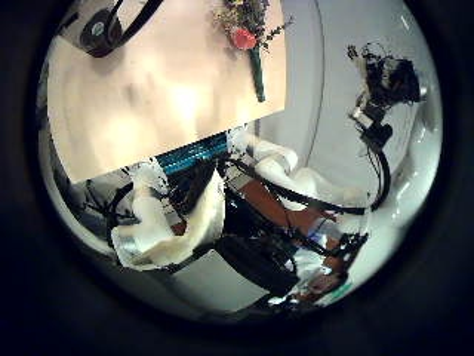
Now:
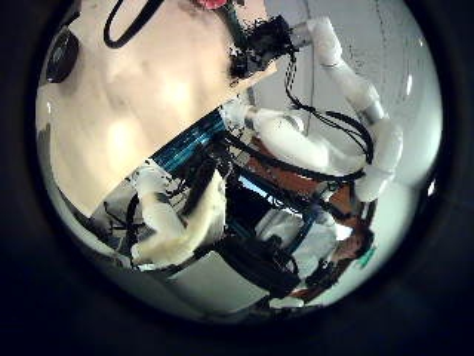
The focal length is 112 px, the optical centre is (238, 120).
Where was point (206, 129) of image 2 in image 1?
[210, 147]
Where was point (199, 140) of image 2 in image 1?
[201, 154]
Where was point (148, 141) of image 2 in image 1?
[159, 142]
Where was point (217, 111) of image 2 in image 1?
[224, 134]
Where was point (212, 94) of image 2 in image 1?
[225, 117]
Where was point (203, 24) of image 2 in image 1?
[231, 59]
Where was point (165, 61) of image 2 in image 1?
[193, 81]
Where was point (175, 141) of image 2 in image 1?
[180, 150]
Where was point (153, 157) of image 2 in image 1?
[157, 157]
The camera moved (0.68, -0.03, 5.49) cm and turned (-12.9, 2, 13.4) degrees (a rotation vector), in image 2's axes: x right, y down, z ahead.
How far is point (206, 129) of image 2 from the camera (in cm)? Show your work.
Same point in image 1: (210, 147)
Lens distortion: small
Without the rotation = (210, 147) rotated by (12.9, -2, -13.4) degrees = (211, 128)
Parallax in x = 211 - 206 = 5 px, too small to triangulate
Estimated depth ≈ 47.0 cm
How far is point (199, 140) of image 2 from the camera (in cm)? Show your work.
Same point in image 1: (201, 154)
Lens distortion: small
Without the rotation = (201, 154) rotated by (12.9, -2, -13.4) degrees = (204, 136)
Parallax in x = 204 - 199 = 5 px, too small to triangulate
Estimated depth ≈ 45.7 cm
